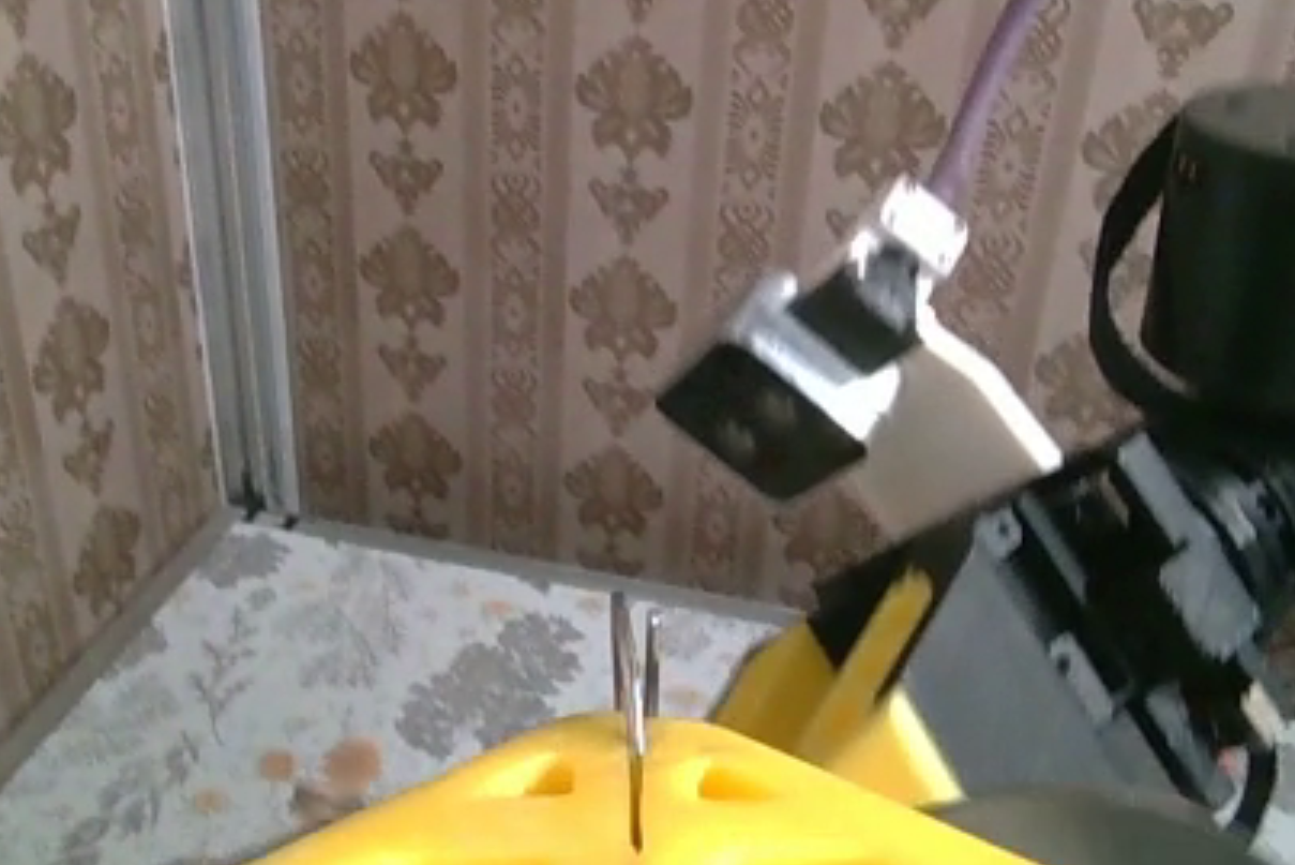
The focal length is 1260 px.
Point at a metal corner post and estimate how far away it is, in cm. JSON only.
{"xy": [232, 332], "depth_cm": 83.1}
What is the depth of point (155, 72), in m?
0.73
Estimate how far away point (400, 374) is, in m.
0.84
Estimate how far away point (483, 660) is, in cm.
72.0
